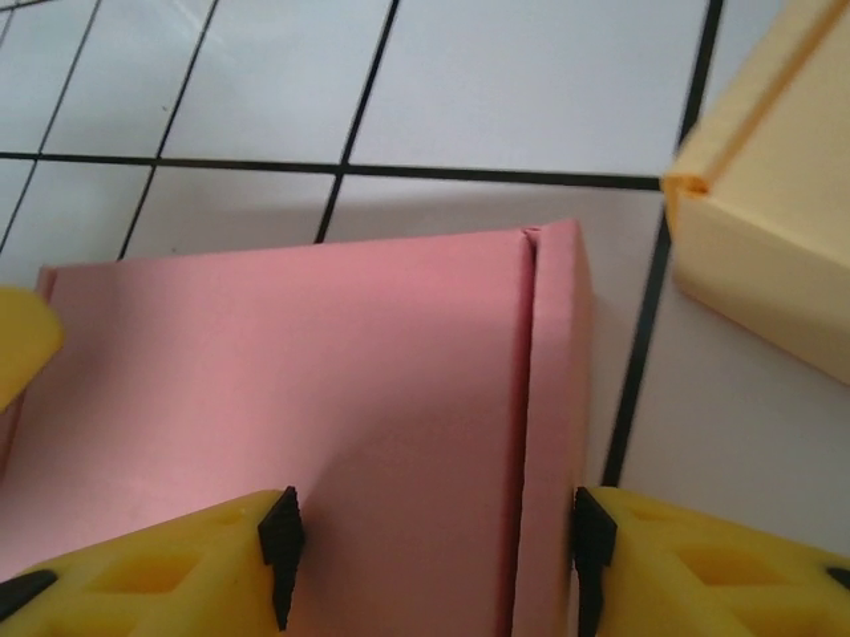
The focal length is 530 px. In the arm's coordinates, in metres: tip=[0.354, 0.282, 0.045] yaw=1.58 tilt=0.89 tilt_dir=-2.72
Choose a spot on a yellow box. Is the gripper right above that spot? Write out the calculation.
Yellow box: at (777, 199)
Where the gripper would land: (436, 517)
Gap right in the image ≈ 0.058 m
Gap up in the image ≈ 0.042 m
Image right, in the arm's axes = (cos(yaw), sin(yaw)) = (cos(1.58), sin(1.58)) = (-0.009, 1.000)
Image up, in the arm's axes = (-sin(yaw), cos(yaw)) = (-1.000, -0.009)
Move = gap right * image right + gap up * image up = 0.058 * (-0.009, 1.000) + 0.042 * (-1.000, -0.009) = (-0.043, 0.058) m
Target = tip + move = (0.354, 0.282) + (-0.043, 0.058) = (0.311, 0.340) m
Length of the move = sqrt((-0.043)^2 + 0.058^2) = 0.072 m
Lined up (within 0.02 m)? 0.072 >= 0.02, so no
